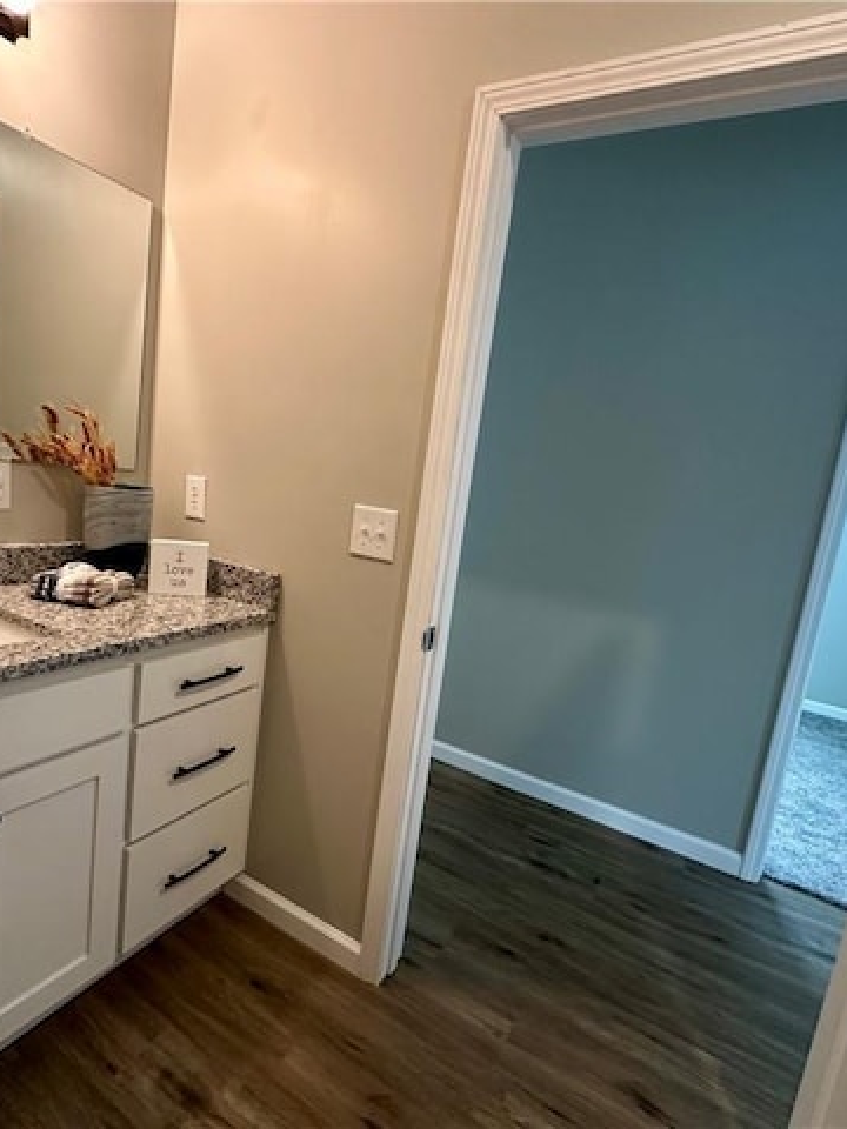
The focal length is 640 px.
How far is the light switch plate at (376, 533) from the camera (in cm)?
152.4
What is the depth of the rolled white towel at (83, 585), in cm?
149.1
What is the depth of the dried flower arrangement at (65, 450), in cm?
164.6
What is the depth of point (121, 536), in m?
1.675
